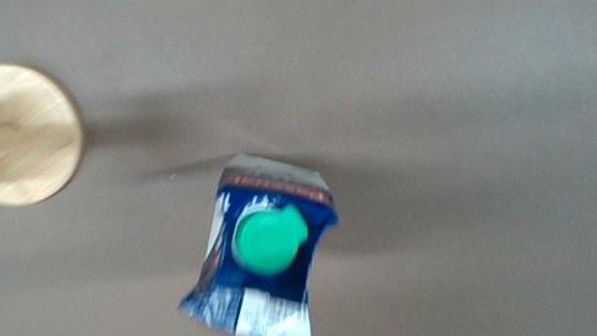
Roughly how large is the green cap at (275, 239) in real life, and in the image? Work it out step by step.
Real size ≈ 3.6 cm
Endpoints: (236, 249), (307, 233)
Size in pixels = √((307 - 236)² + (249 - 233)²) = 73 px
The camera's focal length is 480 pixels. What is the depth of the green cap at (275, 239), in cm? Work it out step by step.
Depth = focal length × real size / size in pixels = 480 × 3.6 / 73 = 23.7 cm
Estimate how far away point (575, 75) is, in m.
0.407
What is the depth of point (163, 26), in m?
0.413
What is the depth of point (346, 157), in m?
0.427
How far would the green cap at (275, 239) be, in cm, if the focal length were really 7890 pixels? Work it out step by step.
Depth = focal length × real size / size in pixels = 7890 × 3.6 / 73 = 389.1 cm
